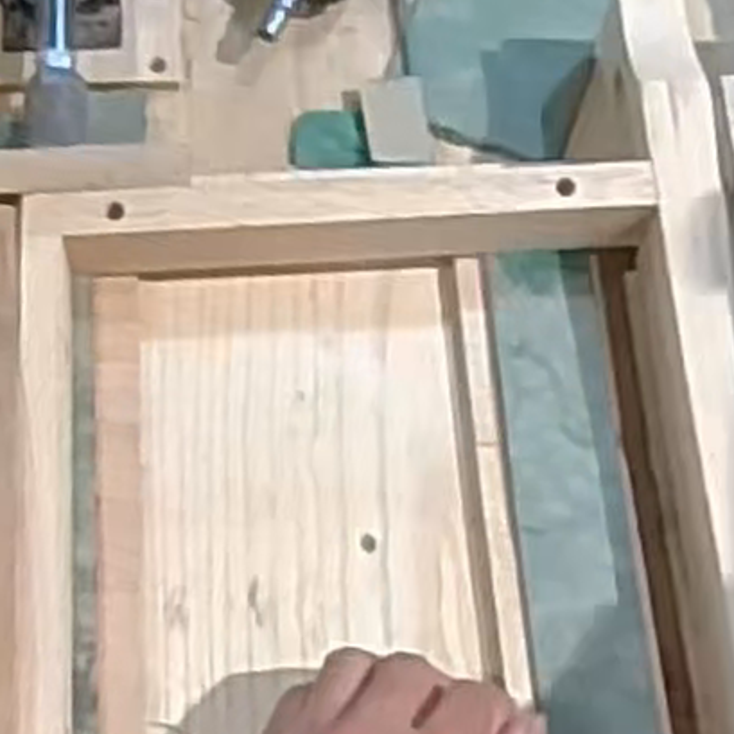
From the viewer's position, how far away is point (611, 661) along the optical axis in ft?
1.929

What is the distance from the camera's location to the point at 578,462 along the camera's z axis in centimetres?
61.7

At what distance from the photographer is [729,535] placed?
1.889 ft

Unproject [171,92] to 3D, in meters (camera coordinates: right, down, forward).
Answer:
(-0.096, -0.135, 0.686)

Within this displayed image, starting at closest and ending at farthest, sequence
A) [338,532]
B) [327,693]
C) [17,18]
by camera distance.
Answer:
[327,693] < [338,532] < [17,18]

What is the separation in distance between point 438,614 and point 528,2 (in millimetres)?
317

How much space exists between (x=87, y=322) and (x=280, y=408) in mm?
94

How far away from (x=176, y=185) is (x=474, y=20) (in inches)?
8.09

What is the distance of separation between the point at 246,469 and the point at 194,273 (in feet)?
0.288

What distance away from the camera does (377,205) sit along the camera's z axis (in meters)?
0.602

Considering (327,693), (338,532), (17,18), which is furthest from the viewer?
(17,18)

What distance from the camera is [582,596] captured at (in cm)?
59.7

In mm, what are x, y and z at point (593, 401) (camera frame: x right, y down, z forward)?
(96, 14, 629)

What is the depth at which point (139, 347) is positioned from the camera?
0.623 meters

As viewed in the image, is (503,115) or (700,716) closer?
(700,716)

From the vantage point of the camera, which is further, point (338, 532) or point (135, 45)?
point (135, 45)

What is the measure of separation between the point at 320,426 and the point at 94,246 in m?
0.126

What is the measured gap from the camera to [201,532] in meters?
0.601

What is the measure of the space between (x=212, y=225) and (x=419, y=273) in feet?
0.357

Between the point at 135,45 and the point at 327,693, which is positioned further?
the point at 135,45

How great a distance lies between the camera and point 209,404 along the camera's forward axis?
2.037 feet

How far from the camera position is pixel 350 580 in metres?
0.601

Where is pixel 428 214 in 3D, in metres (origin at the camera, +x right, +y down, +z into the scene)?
(0.025, -0.065, 0.607)
